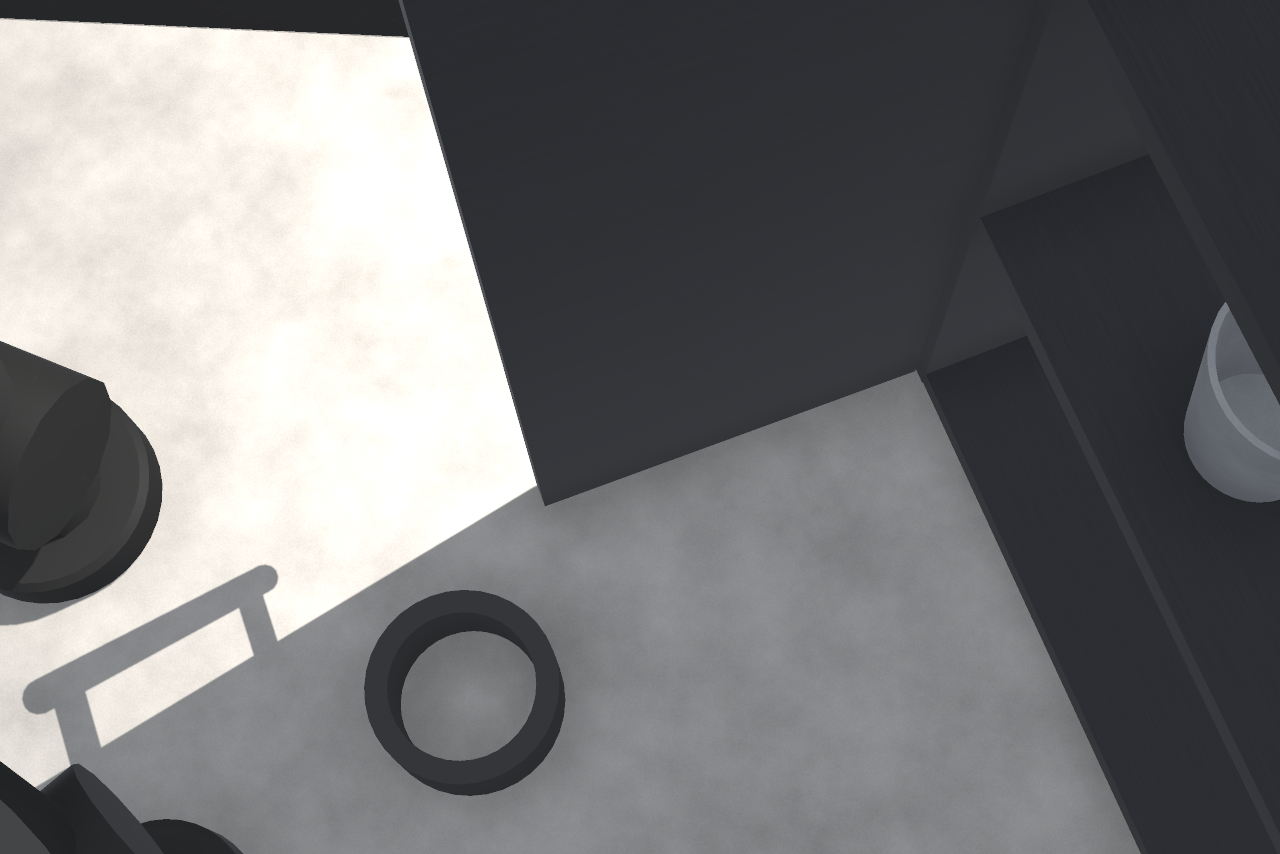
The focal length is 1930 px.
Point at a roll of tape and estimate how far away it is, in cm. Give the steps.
Location: (426, 632)
Endpoints: (394, 619), (539, 764)
Apparent size = sqrt((539 - 394)^2 + (764 - 619)^2) = 205 px
True size ≈ 10.5 cm
Depth = focal length * true size / apparent size = 1930 * 10.5 / 205 = 98.9 cm
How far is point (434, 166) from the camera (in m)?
1.120
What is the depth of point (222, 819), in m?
1.009
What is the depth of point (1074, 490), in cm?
103.6
